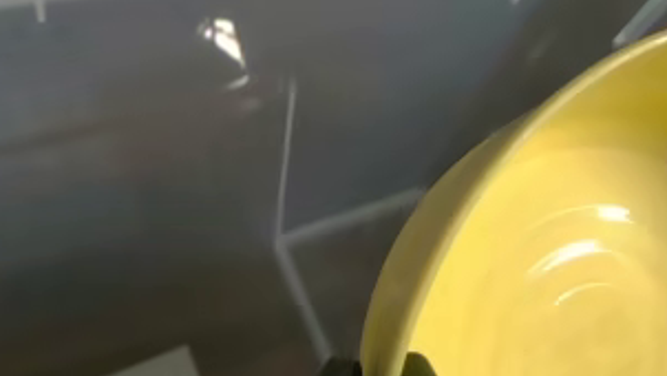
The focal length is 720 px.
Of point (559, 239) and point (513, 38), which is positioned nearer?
point (559, 239)

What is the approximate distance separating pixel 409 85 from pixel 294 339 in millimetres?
97

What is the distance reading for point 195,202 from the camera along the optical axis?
0.221 metres

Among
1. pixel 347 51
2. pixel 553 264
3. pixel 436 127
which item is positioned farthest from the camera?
pixel 436 127

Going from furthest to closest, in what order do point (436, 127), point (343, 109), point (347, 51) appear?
1. point (436, 127)
2. point (343, 109)
3. point (347, 51)

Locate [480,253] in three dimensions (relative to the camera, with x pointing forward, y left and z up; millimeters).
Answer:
(138, -29, -12)

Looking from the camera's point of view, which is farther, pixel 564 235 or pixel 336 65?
pixel 336 65

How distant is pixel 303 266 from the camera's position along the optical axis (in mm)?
264

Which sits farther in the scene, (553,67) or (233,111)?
(553,67)

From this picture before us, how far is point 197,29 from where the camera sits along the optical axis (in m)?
0.155

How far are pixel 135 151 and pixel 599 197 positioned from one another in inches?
4.42

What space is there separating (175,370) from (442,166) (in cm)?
11.9

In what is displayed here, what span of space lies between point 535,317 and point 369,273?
0.126 m

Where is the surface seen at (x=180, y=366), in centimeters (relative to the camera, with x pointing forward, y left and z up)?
(23.7, 4.8, -5.6)

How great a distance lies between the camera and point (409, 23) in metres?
0.183

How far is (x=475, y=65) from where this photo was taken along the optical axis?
0.711 feet

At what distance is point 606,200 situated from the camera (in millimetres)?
146

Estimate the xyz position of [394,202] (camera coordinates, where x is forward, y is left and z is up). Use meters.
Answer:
(0.283, -0.025, -0.005)

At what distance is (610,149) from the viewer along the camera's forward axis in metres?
0.143

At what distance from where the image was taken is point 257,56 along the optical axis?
0.170m

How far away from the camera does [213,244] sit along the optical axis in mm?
257

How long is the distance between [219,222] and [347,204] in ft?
0.170
